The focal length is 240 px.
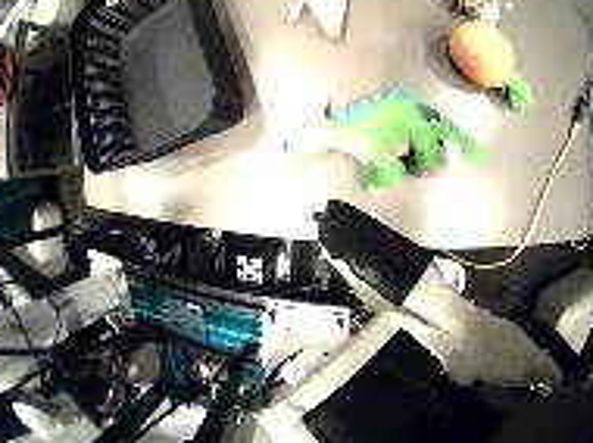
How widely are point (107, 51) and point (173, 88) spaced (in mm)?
214

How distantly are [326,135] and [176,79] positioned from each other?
1.040 ft

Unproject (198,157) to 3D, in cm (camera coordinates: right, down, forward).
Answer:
(-18.5, -11.8, 40.7)

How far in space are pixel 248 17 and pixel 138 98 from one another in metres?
0.291

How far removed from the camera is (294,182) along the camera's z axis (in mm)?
390

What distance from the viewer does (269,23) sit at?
312 millimetres

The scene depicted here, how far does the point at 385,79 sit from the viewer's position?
31.9cm

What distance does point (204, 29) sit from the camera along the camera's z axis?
238mm

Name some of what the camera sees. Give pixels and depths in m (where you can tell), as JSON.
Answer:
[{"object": "yellow cord", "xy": [544, 191]}, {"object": "empty black slatted container", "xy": [157, 57], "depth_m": 0.352}]

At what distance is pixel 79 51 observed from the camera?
26.0 cm

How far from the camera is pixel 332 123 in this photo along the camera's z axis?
1.011ft

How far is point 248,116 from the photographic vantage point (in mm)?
369

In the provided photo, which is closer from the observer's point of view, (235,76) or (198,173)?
(235,76)

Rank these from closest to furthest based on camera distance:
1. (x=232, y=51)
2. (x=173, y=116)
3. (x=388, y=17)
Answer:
(x=388, y=17)
(x=232, y=51)
(x=173, y=116)

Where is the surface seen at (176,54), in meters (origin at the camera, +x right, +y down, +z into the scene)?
(-0.228, -0.324, 0.345)

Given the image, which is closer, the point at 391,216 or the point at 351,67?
the point at 351,67

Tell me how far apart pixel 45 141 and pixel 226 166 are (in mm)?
2376

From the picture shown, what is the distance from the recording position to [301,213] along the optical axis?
40.4 centimetres
